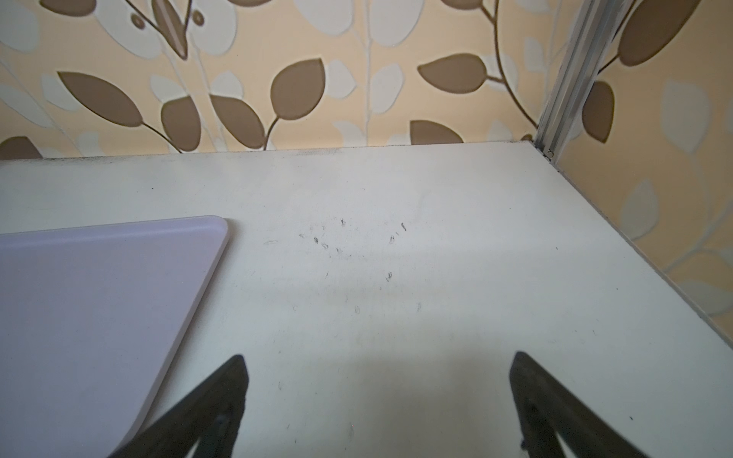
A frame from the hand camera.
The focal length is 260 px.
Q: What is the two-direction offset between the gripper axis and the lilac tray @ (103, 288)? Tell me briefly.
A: The gripper should go 10.2 in left and 2.8 in down.
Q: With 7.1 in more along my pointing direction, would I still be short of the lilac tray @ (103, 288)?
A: no
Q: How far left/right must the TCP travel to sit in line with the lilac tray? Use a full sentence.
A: Taken left-right from the claw, the lilac tray is located 10.2 in left.
